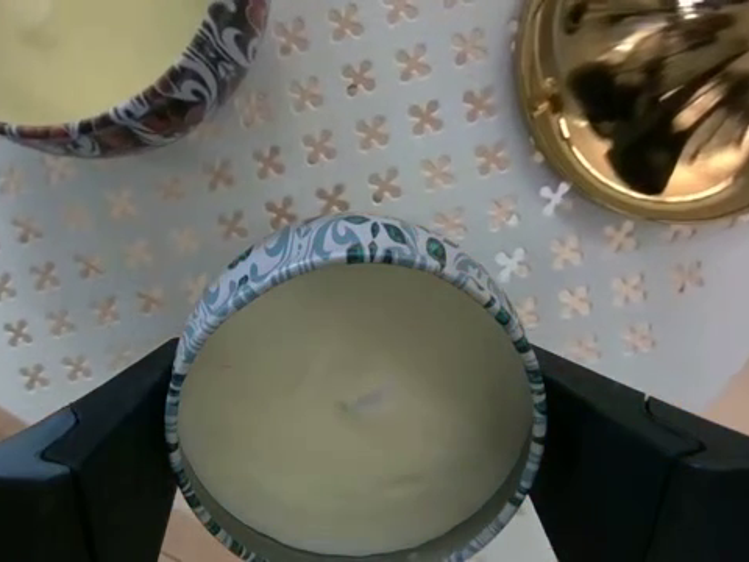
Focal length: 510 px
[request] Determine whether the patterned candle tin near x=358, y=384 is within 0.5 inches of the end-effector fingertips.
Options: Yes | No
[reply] No
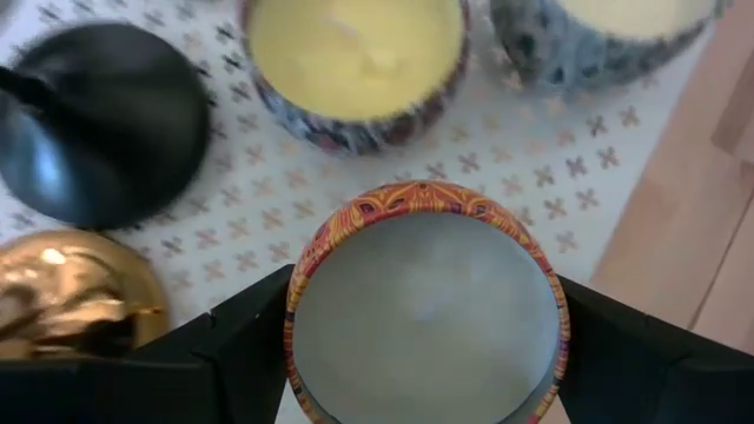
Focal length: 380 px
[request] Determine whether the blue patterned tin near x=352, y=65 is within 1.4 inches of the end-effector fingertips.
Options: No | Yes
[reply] No
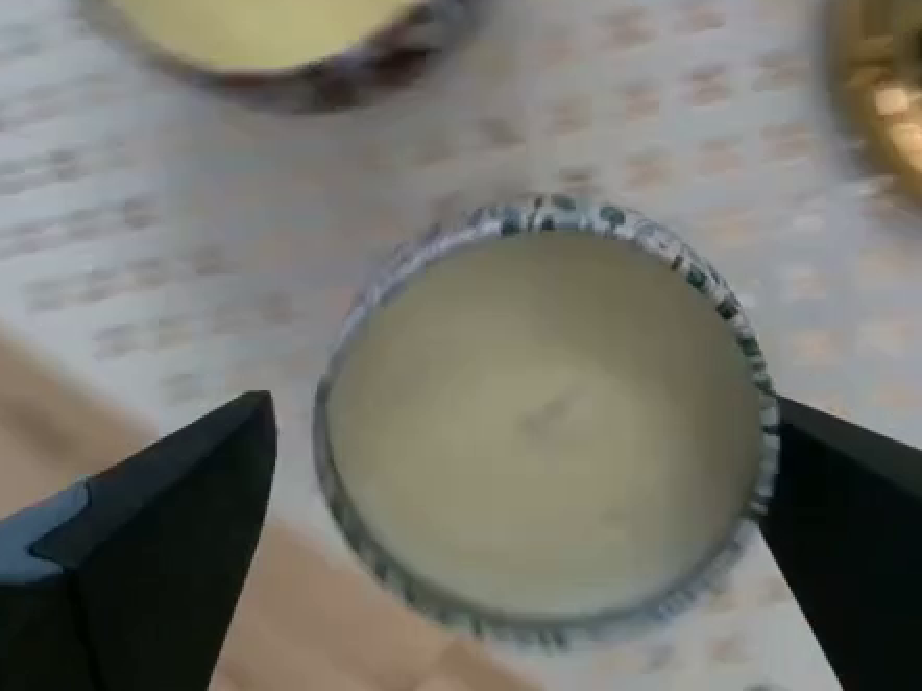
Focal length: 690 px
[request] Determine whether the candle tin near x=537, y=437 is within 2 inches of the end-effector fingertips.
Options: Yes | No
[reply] Yes
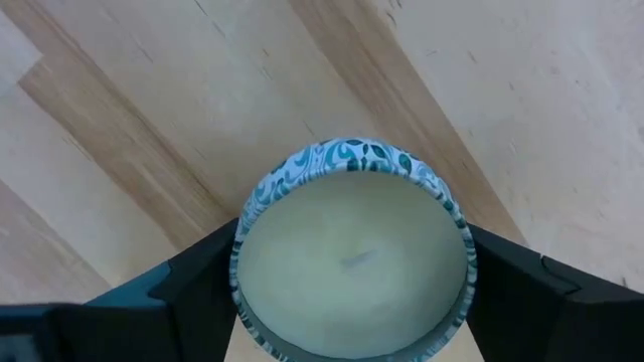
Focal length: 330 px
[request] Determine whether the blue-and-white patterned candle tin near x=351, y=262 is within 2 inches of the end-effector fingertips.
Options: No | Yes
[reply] Yes
